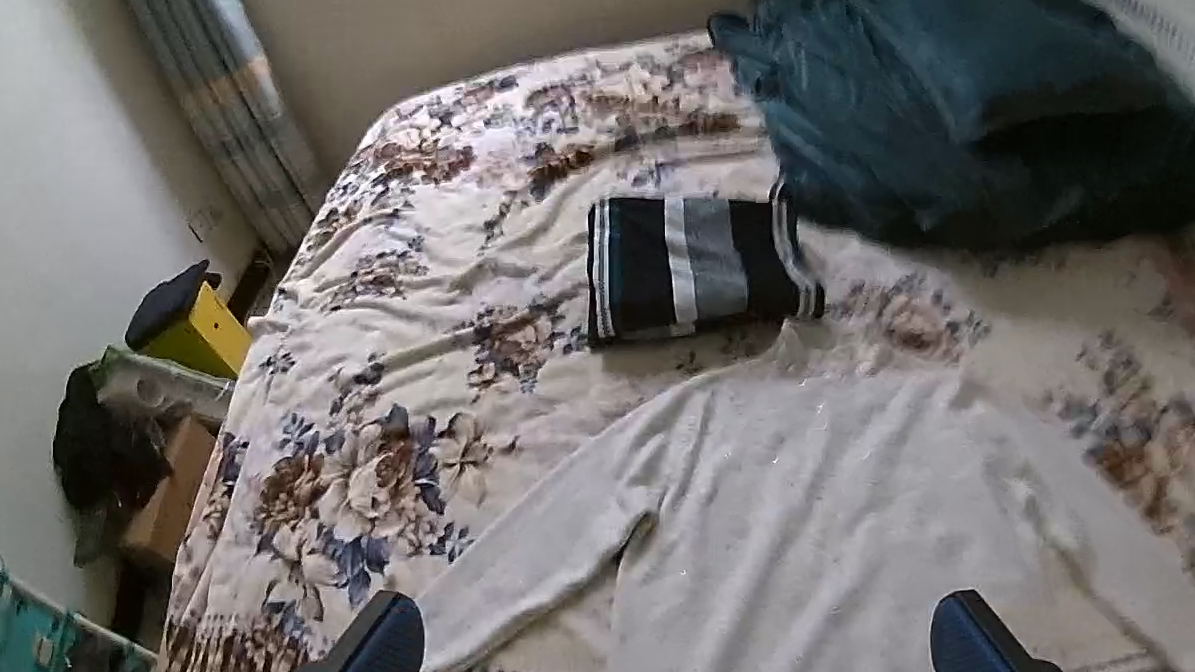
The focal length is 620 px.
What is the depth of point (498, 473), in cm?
58.0
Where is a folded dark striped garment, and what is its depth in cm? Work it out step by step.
Position in the image: (695, 266)
Edges: (585, 274), (800, 253)
Apparent size = √((800 − 585)² + (274 − 253)²) = 216 px
Actual size ≈ 23.6 cm
Distance = focal length × actual size ÷ apparent size = 620 × 23.6 ÷ 216 = 67.7 cm
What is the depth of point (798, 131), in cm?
77.7
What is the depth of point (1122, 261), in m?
0.653
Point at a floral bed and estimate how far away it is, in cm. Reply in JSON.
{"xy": [431, 256], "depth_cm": 80.7}
